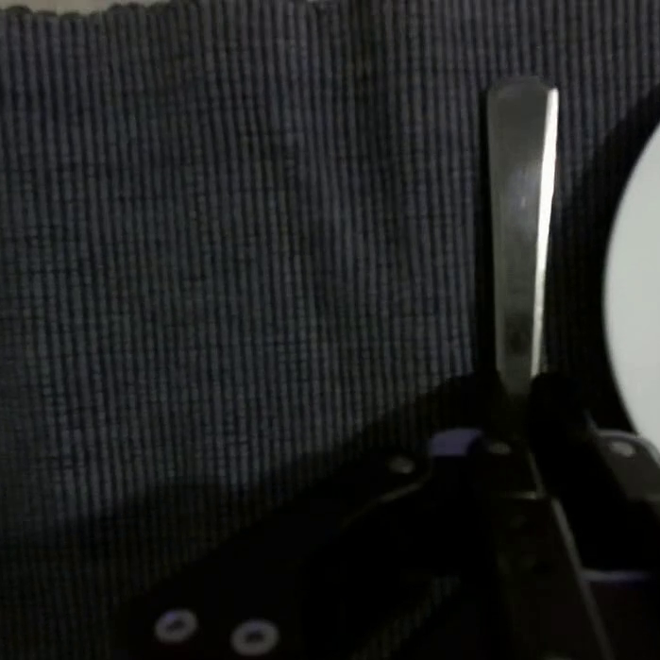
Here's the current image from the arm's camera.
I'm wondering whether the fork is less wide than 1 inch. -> yes
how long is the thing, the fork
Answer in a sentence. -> In the real world, the longest dimension of the fork is about 3.0 inches.
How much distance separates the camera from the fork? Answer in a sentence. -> In camera coordinates, the fork has a depth of 6.6 inches.
